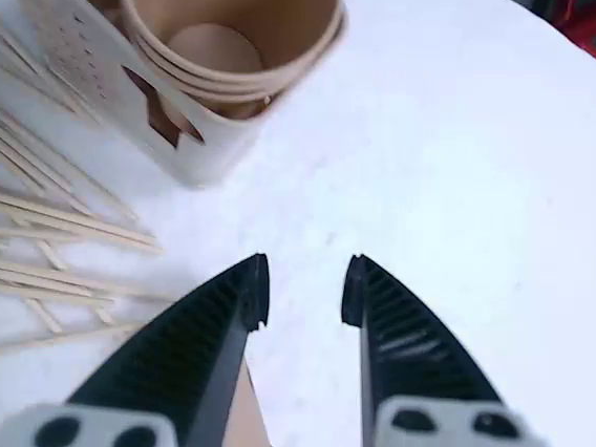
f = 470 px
Relative to the camera, the spot at (195,277) sits at a depth of 0.318 m.
Seen from the camera, the spot at (332,239) lies at a depth of 0.345 m.
The z-distance from the camera to the spot at (292,424) is 0.323 m.
From the viewpoint of this photo, the spot at (20,438) is 0.072 m away.
